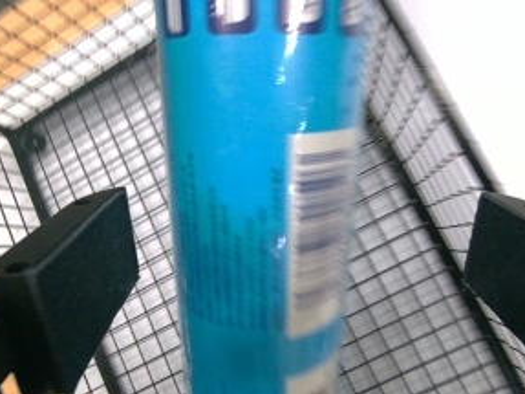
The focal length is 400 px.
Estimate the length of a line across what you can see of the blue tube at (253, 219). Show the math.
Real span ≈ 5.3 cm
Opposite edges: (172, 219), (350, 219)
Span in pixels = 350 - 172 = 178 px
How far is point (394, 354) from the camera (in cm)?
21.3
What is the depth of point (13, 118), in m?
0.254
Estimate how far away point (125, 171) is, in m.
0.242
